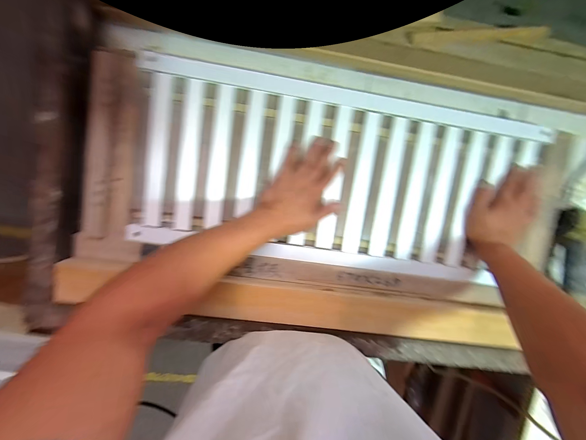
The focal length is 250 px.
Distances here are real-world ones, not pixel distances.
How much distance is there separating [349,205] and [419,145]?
0.150 meters

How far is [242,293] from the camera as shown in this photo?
410 millimetres

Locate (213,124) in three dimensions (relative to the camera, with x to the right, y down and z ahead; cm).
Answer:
(-12.3, -14.8, 38.9)

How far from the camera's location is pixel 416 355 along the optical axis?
422 millimetres

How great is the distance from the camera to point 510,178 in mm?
421

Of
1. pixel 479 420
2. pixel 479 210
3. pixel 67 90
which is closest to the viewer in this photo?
pixel 67 90

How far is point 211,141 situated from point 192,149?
31 mm

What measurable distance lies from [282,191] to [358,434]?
29.1 cm

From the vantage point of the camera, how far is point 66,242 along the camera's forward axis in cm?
37.8

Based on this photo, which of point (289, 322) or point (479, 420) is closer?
point (289, 322)

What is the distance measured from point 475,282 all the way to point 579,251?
7.78 inches

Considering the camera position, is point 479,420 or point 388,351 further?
point 479,420

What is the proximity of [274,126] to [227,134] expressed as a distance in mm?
76

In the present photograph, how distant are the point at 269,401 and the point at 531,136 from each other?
0.550m

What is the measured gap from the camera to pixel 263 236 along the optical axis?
365 mm

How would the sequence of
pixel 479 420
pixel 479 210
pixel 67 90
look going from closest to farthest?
pixel 67 90
pixel 479 210
pixel 479 420

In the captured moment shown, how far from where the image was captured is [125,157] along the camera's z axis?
381mm

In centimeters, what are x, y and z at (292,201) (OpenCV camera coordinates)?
(-0.1, -2.9, 38.3)

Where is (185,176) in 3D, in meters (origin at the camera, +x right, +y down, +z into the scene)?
(-0.169, -0.069, 0.395)

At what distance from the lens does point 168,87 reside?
377 mm

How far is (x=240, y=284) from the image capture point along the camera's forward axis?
0.412 meters

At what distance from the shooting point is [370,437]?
19.7 centimetres
